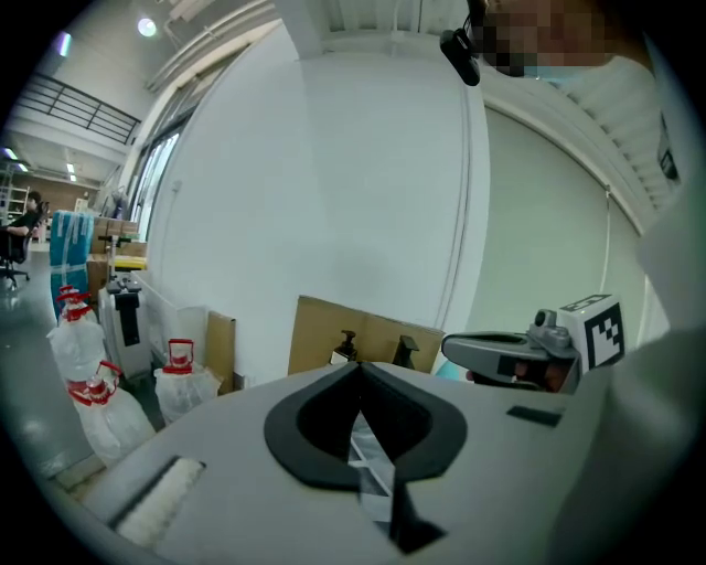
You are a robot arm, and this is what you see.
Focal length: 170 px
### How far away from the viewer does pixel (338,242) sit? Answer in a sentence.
It's about 66.0 cm away.

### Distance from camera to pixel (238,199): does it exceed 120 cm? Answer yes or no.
No.

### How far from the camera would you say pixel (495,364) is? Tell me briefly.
About 11.5 cm.

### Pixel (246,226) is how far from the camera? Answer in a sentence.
That's 72.1 cm.

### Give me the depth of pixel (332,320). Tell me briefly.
65.3 cm.

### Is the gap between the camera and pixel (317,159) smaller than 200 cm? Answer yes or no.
Yes.

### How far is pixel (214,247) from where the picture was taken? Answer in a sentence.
It's 75.9 cm away.

